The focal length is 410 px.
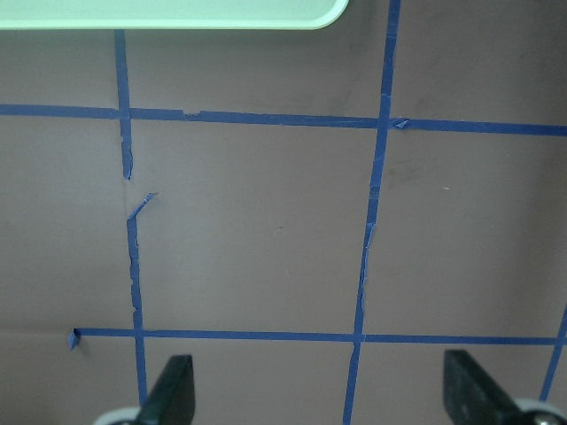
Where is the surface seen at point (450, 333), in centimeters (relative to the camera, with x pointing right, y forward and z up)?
(19.0, 47.0, -13.7)

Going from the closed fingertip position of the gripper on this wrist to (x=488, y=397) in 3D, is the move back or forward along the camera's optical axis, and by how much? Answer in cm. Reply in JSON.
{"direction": "back", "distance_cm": 4.7}

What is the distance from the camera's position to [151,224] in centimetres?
41.9

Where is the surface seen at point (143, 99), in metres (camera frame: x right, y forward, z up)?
(-0.130, 0.381, 0.106)

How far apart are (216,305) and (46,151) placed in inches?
9.00

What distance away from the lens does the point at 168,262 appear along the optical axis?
43.3cm

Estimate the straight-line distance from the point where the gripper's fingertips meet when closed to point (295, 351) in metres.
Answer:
0.328

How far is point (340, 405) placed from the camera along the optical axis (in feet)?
1.635

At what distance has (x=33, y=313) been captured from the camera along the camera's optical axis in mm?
447

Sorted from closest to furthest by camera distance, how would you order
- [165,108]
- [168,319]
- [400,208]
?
[165,108]
[400,208]
[168,319]

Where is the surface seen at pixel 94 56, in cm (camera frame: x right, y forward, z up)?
(-17.0, 36.7, 14.2)

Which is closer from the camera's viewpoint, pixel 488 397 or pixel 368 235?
pixel 488 397

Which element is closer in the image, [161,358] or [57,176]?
[57,176]

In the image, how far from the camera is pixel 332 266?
440 millimetres

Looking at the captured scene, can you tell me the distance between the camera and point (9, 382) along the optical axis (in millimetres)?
475

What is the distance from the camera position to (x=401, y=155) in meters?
0.404

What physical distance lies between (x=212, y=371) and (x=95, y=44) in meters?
0.362

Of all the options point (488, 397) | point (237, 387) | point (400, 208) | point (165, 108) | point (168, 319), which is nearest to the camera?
point (488, 397)

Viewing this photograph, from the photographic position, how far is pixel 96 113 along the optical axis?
0.383 m

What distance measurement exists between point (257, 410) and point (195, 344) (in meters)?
0.117

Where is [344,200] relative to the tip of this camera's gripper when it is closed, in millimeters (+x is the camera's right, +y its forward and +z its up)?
(48, 256, 71)

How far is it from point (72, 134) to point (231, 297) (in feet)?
0.748

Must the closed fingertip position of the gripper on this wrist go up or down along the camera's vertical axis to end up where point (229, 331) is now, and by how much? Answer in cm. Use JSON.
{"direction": "down", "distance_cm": 7.4}

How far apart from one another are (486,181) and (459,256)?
0.083 meters

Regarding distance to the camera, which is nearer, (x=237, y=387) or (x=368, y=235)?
(x=368, y=235)

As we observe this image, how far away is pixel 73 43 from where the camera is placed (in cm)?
36.4

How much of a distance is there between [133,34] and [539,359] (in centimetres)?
56.1
